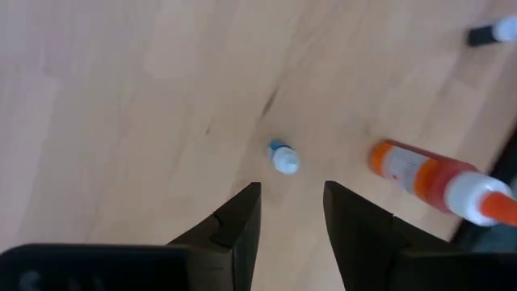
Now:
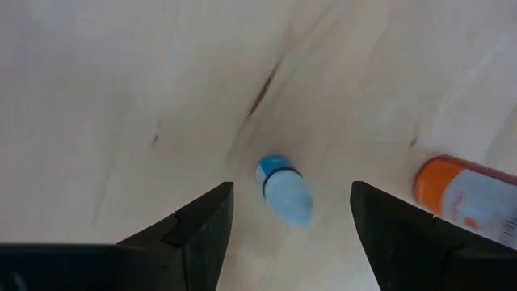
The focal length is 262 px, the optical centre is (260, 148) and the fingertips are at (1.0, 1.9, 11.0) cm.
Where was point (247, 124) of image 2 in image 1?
[261, 121]
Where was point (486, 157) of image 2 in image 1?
[419, 138]
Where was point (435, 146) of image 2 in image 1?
[382, 132]
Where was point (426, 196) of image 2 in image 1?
[375, 165]
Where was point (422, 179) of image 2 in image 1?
[372, 154]
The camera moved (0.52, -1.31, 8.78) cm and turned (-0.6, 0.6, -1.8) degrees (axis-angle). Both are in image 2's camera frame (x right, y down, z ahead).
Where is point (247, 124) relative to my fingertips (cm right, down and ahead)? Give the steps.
Same point in image 1: (261, 121)
Lens distortion: small, but the parallax is too slight for a reliable depth
Depth ~ 13.2 cm
Right of the camera = (x - centre x) * depth / focal length = (247 - 260) * 13.2 / 262 = -0.7 cm
Down from the camera = (y - centre y) * depth / focal length = (124 - 148) * 13.2 / 262 = -1.2 cm
From the fingertips = (right, down, depth) - fingertips = (-0.7, -1.2, 13.2) - (1.0, 1.9, 11.0) = (-1.7, -3.1, 2.2) cm
Would the fingertips close on that exact spot? no
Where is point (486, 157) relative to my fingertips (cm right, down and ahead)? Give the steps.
Same point in image 1: (419, 138)
Lens distortion: small
Without the rotation = (419, 138) rotated by (0.6, -0.6, 1.8) degrees = (416, 140)
Disparity in x = 416 - 486 = -70 px
Pixels from centre = 416 - 260 = 156 px
Depth = (focal length * move right - pixels from centre * move ahead) / disparity = (262 * 0.52 - 156 * 8.78) / (-70) = (136.24 - 1369.68) / (-70) = -1233.44 / (-70) = 17.6 cm
Right of the camera ~ 15.4 cm
Down from the camera ~ 0.6 cm
From the fingertips = (right, down, depth) - fingertips = (15.4, 0.6, 17.6) - (1.0, 1.9, 11.0) = (14.4, -1.3, 6.6) cm
Would the fingertips close on that exact spot? no
